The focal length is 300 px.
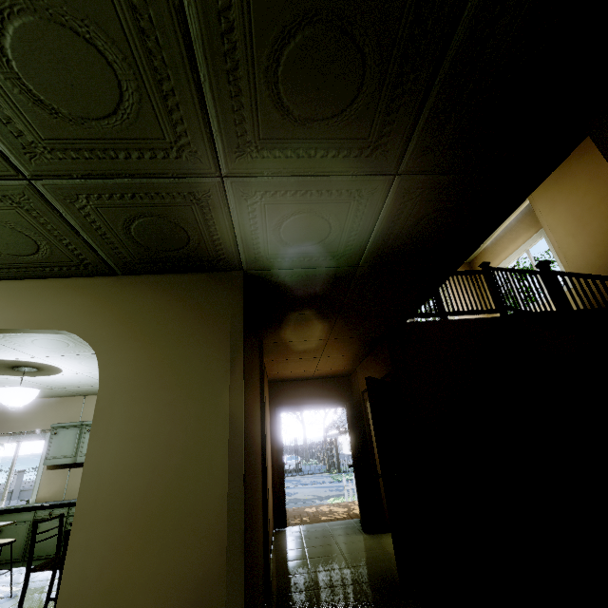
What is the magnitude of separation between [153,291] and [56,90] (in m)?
1.46

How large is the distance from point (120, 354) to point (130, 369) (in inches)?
5.6

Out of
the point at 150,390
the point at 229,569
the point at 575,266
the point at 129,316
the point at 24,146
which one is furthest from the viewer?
the point at 575,266

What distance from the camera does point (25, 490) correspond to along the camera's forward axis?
23.7 meters

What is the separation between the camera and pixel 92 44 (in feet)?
3.64

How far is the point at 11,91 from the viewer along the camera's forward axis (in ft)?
4.02

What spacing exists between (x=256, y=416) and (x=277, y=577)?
224 cm

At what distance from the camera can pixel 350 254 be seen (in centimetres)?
250

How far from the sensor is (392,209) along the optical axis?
205 cm

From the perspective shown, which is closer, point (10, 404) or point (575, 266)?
point (10, 404)

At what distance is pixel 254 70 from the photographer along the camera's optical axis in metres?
1.23

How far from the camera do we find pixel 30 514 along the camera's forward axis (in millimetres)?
5289

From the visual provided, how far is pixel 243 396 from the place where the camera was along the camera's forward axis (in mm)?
2158

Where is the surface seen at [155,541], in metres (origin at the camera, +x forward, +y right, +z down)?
(1.78, -0.87, 1.40)

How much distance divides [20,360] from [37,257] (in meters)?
3.01

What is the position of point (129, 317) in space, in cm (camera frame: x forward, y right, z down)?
(236, -135, 11)

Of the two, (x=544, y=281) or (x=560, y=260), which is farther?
(x=560, y=260)

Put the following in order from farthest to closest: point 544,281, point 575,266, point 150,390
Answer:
point 575,266 → point 544,281 → point 150,390

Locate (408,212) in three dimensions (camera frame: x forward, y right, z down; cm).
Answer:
(209, 72, -63)

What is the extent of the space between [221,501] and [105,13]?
238cm

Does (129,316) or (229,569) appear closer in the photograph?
(229,569)

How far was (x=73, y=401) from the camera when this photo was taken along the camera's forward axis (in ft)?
21.6

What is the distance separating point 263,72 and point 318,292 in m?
2.03
